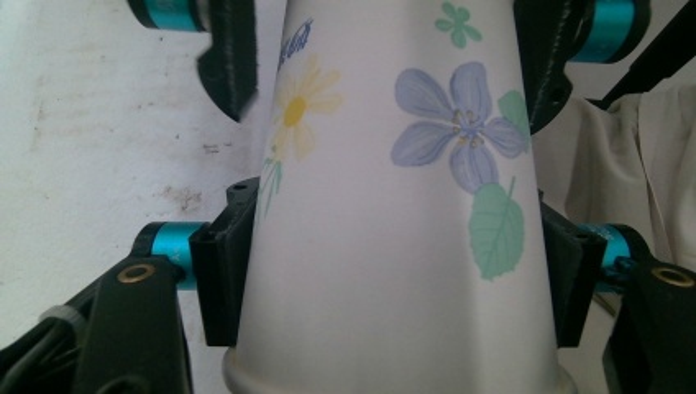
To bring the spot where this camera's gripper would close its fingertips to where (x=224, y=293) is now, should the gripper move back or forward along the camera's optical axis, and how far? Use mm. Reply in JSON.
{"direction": "back", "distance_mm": 42}

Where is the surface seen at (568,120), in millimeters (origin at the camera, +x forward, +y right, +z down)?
(360, 224, -78)

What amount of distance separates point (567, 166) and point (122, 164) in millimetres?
379

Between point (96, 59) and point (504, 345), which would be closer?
point (504, 345)

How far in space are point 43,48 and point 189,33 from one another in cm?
8.7

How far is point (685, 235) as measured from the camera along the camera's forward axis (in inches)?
12.16

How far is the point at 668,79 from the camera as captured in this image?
1.673ft

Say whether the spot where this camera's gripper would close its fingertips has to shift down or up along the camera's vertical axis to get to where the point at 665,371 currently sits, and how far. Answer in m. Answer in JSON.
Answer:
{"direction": "down", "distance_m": 0.016}

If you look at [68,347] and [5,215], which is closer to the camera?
[68,347]

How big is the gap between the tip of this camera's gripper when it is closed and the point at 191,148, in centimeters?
13.3

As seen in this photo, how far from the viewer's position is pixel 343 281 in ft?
0.174

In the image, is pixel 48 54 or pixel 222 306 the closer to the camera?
pixel 222 306

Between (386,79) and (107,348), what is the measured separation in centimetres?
6.0

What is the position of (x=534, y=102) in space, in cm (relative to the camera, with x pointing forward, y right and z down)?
(9.8, 5.2, -2.6)

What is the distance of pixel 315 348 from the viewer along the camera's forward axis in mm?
53

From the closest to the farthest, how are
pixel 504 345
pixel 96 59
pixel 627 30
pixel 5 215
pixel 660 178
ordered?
pixel 504 345
pixel 627 30
pixel 5 215
pixel 96 59
pixel 660 178

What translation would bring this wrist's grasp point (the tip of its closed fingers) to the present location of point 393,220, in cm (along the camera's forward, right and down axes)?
(-5.9, -0.3, -0.4)

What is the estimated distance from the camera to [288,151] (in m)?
0.065

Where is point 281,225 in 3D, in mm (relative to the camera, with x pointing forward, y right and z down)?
(61, -11, 5)

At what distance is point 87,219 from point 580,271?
0.708 ft

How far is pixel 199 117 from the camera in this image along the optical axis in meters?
0.204

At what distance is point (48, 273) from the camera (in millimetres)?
177

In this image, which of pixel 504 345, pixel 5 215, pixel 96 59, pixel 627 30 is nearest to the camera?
pixel 504 345

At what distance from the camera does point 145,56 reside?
0.215 meters

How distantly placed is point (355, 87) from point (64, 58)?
0.238 meters

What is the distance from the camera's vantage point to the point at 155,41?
21.8 centimetres

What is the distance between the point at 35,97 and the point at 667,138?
0.521 meters
